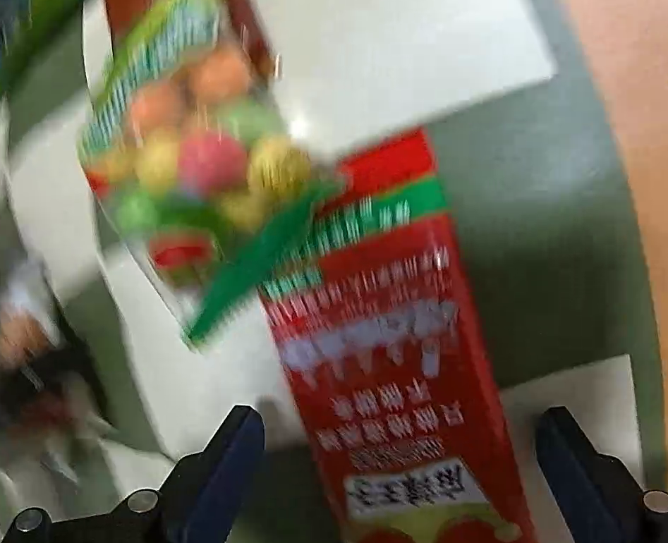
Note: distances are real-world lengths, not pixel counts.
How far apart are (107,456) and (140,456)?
0.95 inches

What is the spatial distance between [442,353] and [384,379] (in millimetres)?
15

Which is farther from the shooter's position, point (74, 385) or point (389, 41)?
point (74, 385)

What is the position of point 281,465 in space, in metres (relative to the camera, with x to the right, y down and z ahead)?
(-0.017, 0.056, 0.118)

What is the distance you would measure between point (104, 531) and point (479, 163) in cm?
10.1

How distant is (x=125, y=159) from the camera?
4.19 inches

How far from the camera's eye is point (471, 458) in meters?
0.09

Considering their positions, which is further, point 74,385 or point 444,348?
point 74,385

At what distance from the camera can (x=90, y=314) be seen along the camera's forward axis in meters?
0.15

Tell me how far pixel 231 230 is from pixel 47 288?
4.67 inches

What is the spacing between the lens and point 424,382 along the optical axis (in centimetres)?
9.5

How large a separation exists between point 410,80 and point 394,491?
0.324ft

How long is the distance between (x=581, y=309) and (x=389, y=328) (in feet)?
0.14

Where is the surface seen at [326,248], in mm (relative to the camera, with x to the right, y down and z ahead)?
(-2, -5, 103)

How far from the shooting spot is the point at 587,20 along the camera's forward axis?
0.07 m

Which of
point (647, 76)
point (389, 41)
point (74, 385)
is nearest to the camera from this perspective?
point (647, 76)

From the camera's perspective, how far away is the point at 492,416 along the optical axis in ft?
0.30

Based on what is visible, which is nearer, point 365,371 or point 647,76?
point 647,76

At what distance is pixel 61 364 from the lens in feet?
0.47

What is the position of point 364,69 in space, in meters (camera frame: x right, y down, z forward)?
(0.006, -0.047, 0.093)

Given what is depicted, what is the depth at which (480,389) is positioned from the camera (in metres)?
0.09

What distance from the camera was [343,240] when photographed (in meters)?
0.10

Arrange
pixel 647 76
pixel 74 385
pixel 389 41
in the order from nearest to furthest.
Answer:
1. pixel 647 76
2. pixel 389 41
3. pixel 74 385
